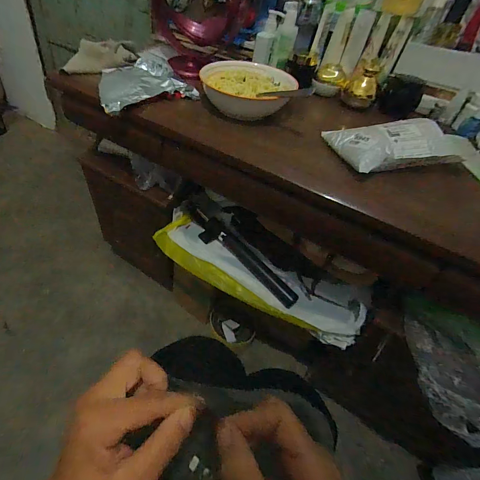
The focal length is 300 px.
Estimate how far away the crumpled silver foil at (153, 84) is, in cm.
62.9
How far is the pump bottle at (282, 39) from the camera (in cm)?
66.3
